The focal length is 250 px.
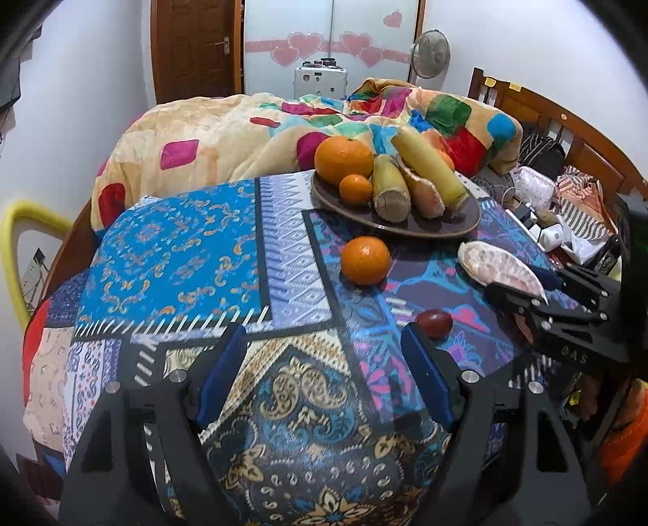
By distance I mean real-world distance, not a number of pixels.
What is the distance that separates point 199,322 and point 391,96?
0.996m

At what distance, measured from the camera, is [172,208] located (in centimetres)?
25.4

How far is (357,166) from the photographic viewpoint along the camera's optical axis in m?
0.244

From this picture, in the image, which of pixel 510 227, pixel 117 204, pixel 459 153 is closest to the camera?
pixel 510 227

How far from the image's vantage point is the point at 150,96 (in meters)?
1.635

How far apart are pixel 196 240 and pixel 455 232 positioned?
240 millimetres

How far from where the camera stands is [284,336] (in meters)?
0.153

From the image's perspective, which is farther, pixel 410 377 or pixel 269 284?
pixel 269 284

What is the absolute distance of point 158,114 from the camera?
19.34 inches

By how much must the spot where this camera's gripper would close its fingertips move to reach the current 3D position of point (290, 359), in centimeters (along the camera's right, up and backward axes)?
(-2.0, -2.5, -1.0)

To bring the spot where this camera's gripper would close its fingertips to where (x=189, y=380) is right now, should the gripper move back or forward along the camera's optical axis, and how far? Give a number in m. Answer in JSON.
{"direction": "back", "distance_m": 0.063}

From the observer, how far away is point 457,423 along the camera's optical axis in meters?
0.056

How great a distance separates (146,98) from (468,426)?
9.727 ft

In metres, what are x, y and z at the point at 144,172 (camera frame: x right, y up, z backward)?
(-0.419, 0.204, -0.440)

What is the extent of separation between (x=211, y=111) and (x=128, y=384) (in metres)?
0.789

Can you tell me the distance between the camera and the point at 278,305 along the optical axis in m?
0.170

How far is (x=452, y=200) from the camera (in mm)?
221

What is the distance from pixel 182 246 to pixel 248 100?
0.800 metres

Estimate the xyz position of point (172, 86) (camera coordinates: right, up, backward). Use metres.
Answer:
(-1.524, 1.745, -1.670)

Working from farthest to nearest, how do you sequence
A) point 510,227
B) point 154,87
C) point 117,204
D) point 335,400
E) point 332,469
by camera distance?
point 154,87
point 117,204
point 510,227
point 335,400
point 332,469

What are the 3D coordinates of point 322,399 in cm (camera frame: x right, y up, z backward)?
(-0.1, -7.7, -12.3)

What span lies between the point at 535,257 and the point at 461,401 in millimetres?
264

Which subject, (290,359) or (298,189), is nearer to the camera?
(290,359)

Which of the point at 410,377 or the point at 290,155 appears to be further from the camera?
the point at 290,155

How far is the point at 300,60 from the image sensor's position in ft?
4.856

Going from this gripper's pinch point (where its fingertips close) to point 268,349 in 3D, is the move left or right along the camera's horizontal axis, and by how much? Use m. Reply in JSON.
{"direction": "left", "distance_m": 0.035}

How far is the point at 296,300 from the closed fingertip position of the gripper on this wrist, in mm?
48
